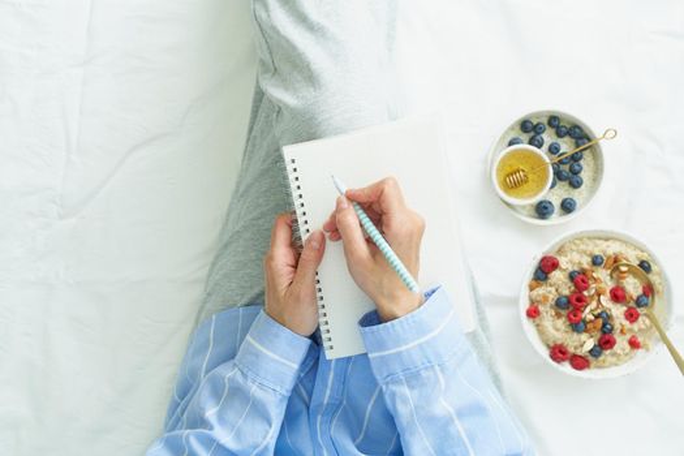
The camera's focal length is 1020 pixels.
Hey, how wide's the white notebook near (421, 196)?
My estimate is 0.145 m.
For my lab report, what is the width of the ceramic dish near (618, 322)?
Maybe 0.157 m.
Give an estimate of the overall length of the blue pen near (381, 241).
0.123 m or so.
